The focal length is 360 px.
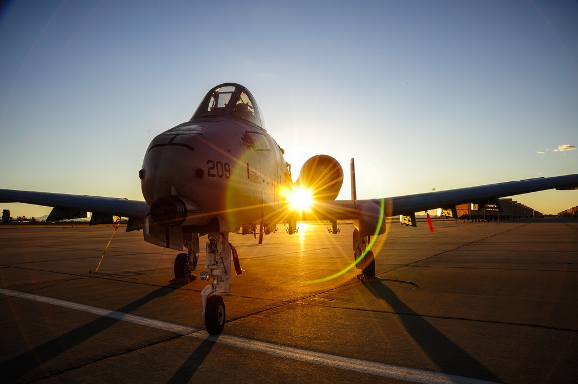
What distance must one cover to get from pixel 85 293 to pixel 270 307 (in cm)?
443

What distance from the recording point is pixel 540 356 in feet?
13.1

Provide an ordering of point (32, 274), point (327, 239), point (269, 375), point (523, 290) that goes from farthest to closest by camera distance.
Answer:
point (327, 239) > point (32, 274) > point (523, 290) > point (269, 375)

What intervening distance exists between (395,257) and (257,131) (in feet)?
33.3

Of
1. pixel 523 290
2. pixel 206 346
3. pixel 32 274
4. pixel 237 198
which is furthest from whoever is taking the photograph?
pixel 32 274

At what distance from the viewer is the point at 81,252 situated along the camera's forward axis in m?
17.7

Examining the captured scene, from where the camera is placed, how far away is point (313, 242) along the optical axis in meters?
24.8

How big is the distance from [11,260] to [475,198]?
17073 millimetres

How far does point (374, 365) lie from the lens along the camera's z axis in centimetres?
383

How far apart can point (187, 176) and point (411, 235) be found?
2881cm

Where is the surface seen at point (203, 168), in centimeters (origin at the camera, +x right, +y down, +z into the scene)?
(-112, -31, 475)

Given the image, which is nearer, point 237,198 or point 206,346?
point 206,346

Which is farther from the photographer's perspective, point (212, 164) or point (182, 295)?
point (182, 295)

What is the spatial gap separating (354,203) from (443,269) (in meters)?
4.09

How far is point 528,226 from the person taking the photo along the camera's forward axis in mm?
44156

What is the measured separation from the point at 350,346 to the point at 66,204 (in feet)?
29.7

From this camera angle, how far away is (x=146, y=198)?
4.86 m

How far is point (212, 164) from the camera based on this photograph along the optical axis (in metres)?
4.89

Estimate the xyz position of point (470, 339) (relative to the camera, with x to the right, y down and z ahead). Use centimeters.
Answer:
(234, 191, 466)

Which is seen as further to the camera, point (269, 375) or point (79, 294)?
point (79, 294)

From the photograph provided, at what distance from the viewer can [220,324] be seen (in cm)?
510

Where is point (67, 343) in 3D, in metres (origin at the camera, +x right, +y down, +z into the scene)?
(-2.84, 1.95, 4.63)

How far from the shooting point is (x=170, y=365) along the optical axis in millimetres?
3918
